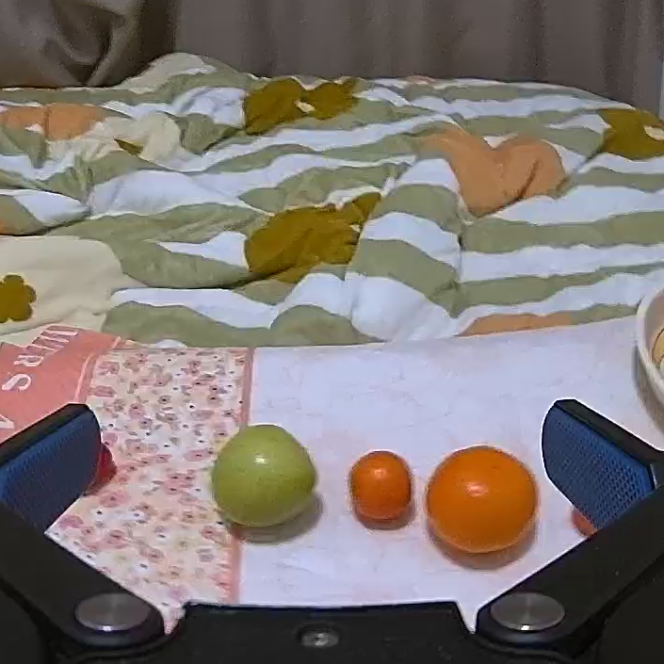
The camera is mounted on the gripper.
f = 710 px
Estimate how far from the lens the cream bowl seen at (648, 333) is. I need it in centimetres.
46 cm

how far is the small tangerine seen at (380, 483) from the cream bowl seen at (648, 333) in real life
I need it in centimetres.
23 cm

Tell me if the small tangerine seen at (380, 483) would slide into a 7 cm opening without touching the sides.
yes

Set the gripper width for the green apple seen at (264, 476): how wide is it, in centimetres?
5 cm

